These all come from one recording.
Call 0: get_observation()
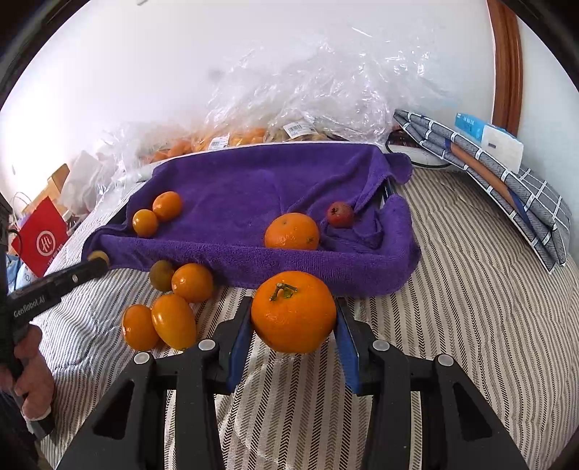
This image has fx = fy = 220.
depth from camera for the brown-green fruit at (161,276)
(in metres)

0.162 m.

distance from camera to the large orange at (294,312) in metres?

0.093 m.

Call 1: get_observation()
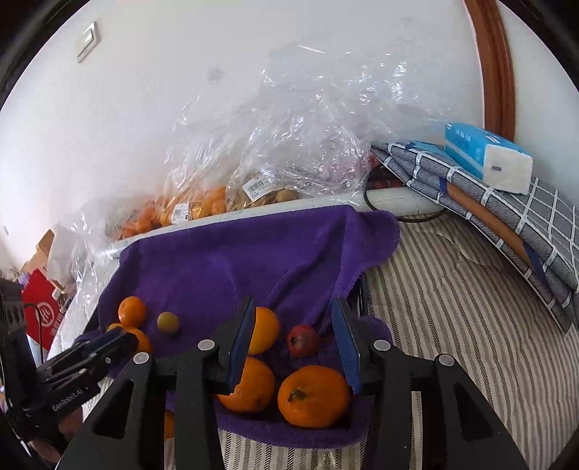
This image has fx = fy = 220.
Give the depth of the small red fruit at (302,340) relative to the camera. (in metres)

0.141 m.

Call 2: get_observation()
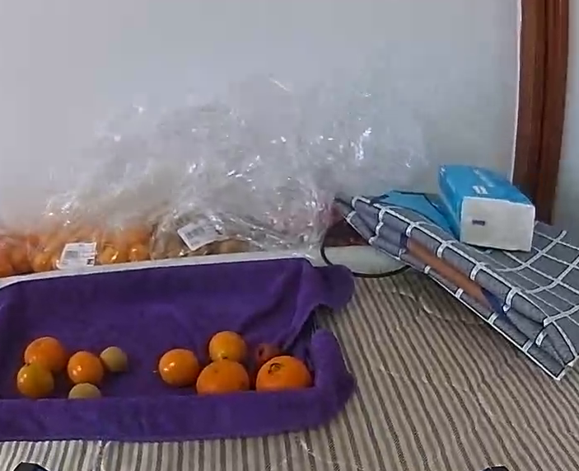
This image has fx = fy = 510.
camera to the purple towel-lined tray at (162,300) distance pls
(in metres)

0.517 m.

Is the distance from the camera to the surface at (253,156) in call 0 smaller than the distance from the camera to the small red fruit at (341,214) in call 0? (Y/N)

N.

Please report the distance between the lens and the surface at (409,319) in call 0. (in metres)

0.130 m.

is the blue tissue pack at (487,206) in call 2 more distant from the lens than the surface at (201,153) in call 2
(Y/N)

N.

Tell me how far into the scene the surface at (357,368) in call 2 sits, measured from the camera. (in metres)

0.421 m.

